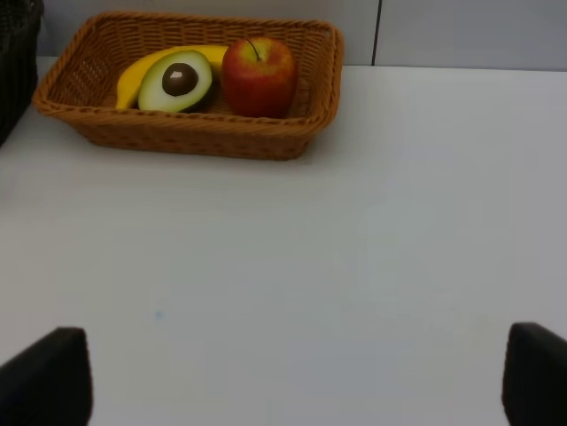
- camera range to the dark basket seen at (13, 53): 54 centimeters
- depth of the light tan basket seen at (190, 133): 54 centimeters
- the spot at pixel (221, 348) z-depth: 43 centimeters
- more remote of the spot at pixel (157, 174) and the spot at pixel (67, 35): the spot at pixel (67, 35)
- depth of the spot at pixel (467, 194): 55 centimeters
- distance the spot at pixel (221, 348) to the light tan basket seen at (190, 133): 22 centimeters
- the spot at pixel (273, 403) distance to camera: 40 centimeters
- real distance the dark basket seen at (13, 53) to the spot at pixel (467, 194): 47 centimeters
